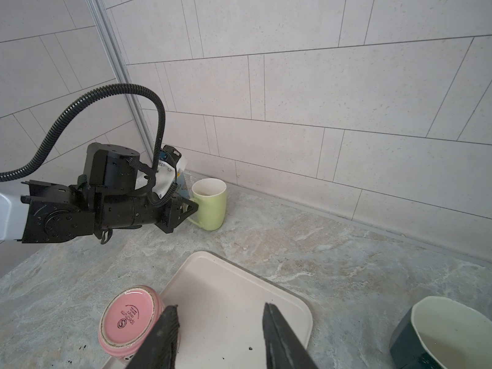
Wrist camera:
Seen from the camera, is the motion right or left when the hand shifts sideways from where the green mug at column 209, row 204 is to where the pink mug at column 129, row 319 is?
left
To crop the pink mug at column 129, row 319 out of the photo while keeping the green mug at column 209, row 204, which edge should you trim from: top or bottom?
bottom
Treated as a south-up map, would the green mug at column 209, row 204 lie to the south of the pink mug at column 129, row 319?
yes
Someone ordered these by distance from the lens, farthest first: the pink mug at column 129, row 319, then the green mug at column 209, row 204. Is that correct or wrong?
wrong
